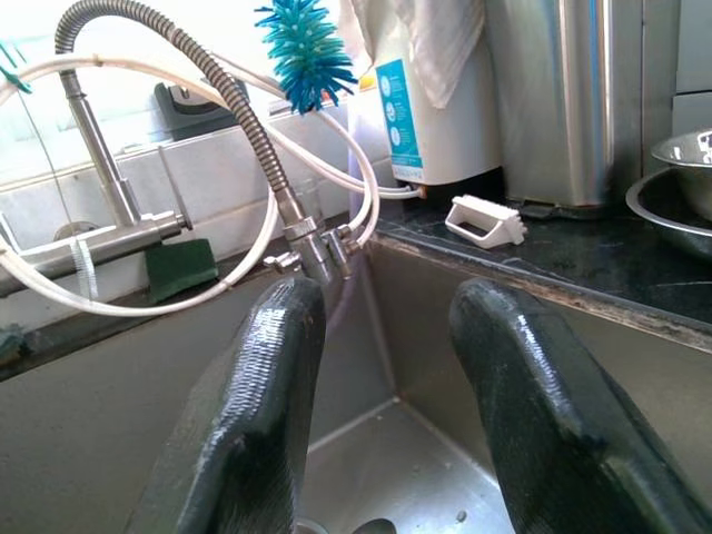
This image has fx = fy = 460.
What depth would a depth sensor at the camera report for the surface at x=40, y=455? (Unit: centimetres) A rough figure will do. Answer in JSON.
Answer:
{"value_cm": 37}
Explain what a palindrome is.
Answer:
A palindrome is a word or phrase that reads the same forwards and backwards, such as "level".
The surface at x=522, y=264 is less than 10 cm from camera, true? Answer in JSON.
Answer:
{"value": false}
Given 20 cm, is the coiled hose faucet seen at x=293, y=211 nearer the camera than that? Answer in JSON.
Answer:
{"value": false}
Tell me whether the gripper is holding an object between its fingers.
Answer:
No, the gripper is empty.
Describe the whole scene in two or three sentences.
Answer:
Two dark gripper fingers reach over a stainless steel sink. Behind it are a faucet with a ribbed metal hose, looping white tubes and a bristly blue brush. A dark counter on the right holds a white container, a small white plastic piece, a tall metal container and metal bowls.
Looking at this photo, is the surface at x=227, y=57 or the green sponge seen at x=179, y=269 farther from where the picture was taken? Answer in JSON.
Answer:
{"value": "green sponge seen at x=179, y=269"}
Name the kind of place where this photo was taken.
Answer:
At a kitchen sink
